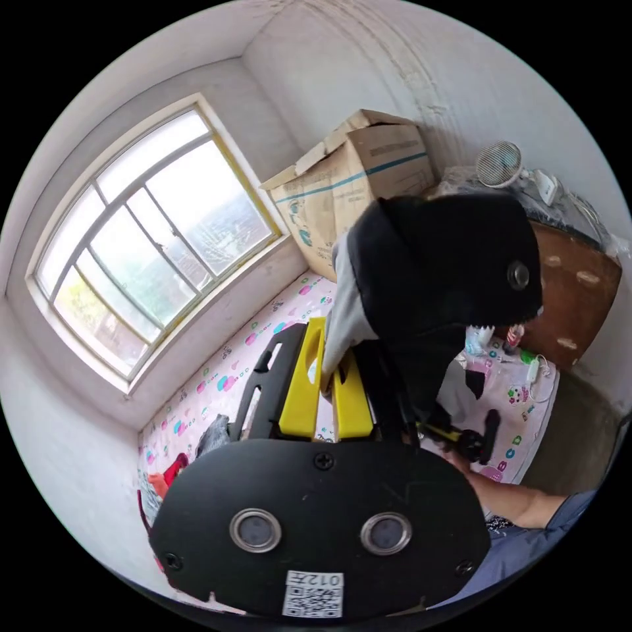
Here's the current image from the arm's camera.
Input: What's the depth to the point at (356, 468)?
[A] 28.8 cm
[B] 8.2 cm
[C] 15.4 cm
[D] 4.4 cm
Output: D
Input: The point at (457, 187): more than 100 cm from the lens or not?
[A] Yes
[B] No
Output: B
Input: Judge whether the point at (297, 460) lies more than 3 cm away from the camera.
[A] No
[B] Yes
Output: B
Input: distance camera the point at (311, 473)
[A] 2.5 cm
[B] 4.3 cm
Output: B
Input: How far is the point at (311, 473) from the point at (457, 187)?
[A] 210.2 cm
[B] 44.7 cm
[C] 97.0 cm
Output: C
